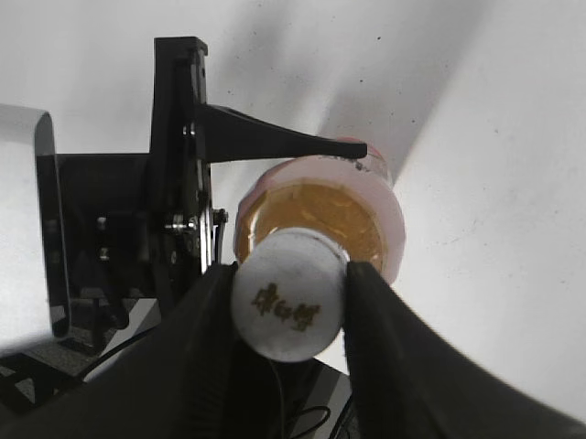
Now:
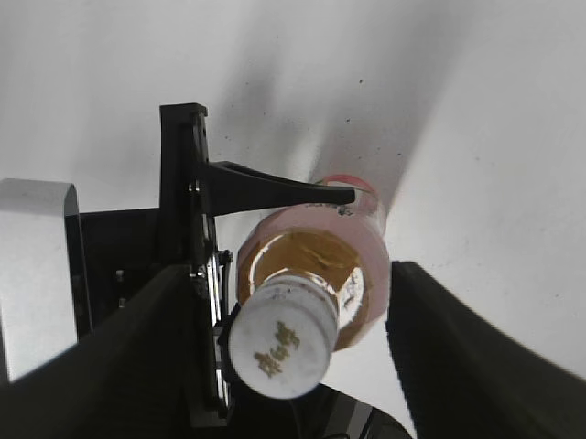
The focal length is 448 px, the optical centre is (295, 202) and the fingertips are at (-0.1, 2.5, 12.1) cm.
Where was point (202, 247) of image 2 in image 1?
[196, 200]
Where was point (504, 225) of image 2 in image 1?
[518, 204]
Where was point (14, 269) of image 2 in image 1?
out of view
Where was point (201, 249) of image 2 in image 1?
[194, 201]
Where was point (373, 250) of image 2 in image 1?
[389, 211]
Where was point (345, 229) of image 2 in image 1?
[362, 184]
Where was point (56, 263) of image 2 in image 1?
[23, 198]
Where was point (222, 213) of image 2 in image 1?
[219, 160]
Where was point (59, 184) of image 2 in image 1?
[31, 110]
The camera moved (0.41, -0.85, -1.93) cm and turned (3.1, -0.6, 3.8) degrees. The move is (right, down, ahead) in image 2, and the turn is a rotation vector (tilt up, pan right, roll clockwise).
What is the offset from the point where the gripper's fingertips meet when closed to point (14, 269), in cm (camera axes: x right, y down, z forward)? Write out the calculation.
Same point in image 1: out of view, so can't triangulate
Depth by eye ≈ 12.7 cm
Right of the camera = (x - centre x) × depth / focal length = (14 - 295) × 12.7 / 448 = -8.0 cm
Down from the camera = (y - centre y) × depth / focal length = (269 - 202) × 12.7 / 448 = 1.9 cm
Offset = (right, down, depth) - fingertips = (-8.0, 1.9, 12.7) - (-0.1, 2.5, 12.1) = (-7.9, -0.6, 0.6) cm
Would closing now pinch that exact spot? no
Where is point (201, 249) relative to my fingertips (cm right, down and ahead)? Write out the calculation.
Same point in image 1: (194, 201)
Lens distortion: small
Without the rotation = (194, 201) rotated by (-3.1, 0.6, -3.8) degrees = (200, 232)
Shift in y = 232 - 249 = -17 px
Pixels from centre = 232 - 202 = 30 px
Depth = (focal length × move down - pixels from centre × move ahead) / shift = (448 × (-0.85) - 30 × (-1.93)) / (-17) = (-380.8 - (-57.9)) / (-17) = -322.9 / (-17) = 19.0 cm
Right of the camera = (x - centre x) × depth / focal length = (201 - 295) × 19.0 / 448 = -4.0 cm
Down from the camera = (y - centre y) × depth / focal length = (249 - 202) × 19.0 / 448 = 2.0 cm
Offset = (right, down, depth) - fingertips = (-4.0, 2.0, 19.0) - (-0.1, 2.5, 12.1) = (-3.9, -0.5, 6.9) cm
Would closing now pinch that exact spot? no
